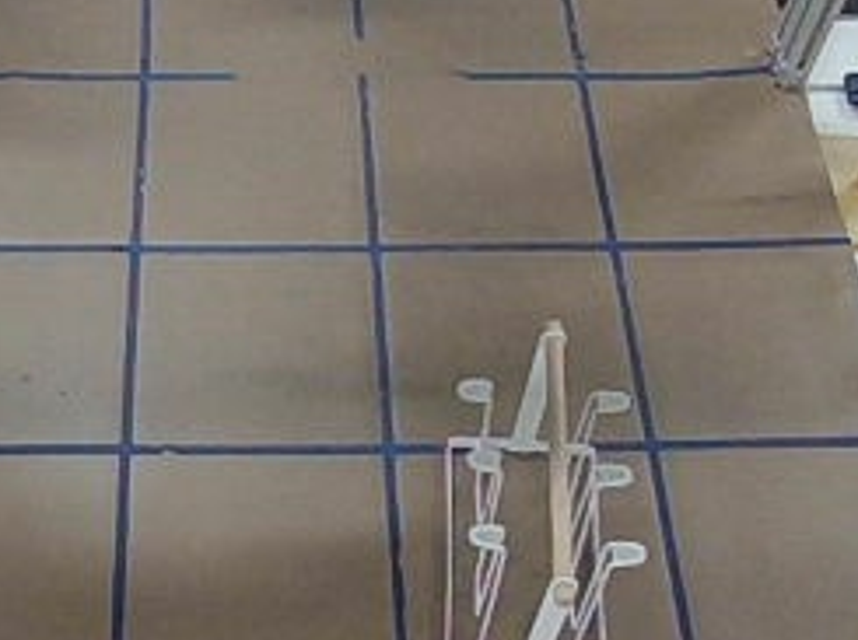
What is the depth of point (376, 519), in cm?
114.3
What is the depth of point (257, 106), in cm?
139.7
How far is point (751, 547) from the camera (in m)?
1.123
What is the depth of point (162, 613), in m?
1.098
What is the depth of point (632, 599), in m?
1.102
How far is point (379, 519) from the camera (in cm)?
114.3
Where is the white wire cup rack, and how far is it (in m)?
(523, 550), 1.119 m
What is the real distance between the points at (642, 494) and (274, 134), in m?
0.554
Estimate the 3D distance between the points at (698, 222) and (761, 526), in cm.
35.1
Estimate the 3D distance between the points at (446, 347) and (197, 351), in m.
0.237
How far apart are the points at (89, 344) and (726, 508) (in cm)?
60.5
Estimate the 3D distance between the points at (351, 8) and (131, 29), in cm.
25.1
